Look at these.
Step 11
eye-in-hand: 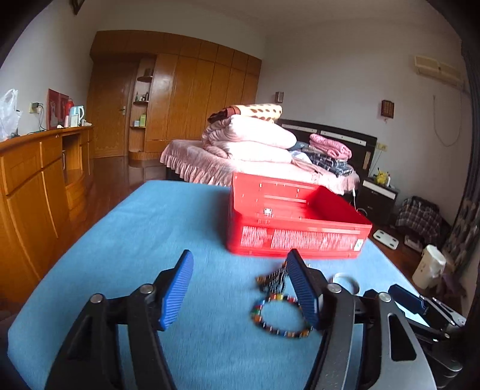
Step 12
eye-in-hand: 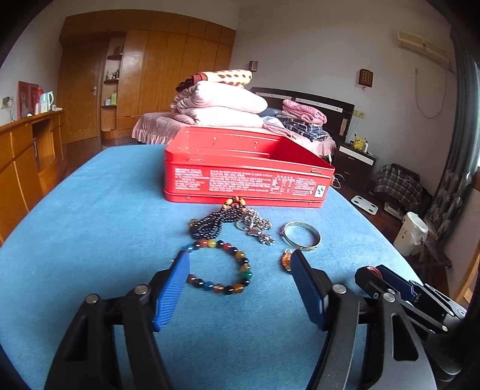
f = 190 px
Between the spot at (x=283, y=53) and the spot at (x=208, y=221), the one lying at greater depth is the spot at (x=283, y=53).
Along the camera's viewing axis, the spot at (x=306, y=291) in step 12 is 8.3 cm out.
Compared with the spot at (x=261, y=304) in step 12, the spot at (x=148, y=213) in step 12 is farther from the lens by 7.5 cm.
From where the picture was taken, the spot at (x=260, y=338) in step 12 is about 10.2 cm away.
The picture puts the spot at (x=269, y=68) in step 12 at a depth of 260.8 cm.
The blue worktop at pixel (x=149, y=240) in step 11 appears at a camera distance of 25.5 cm.
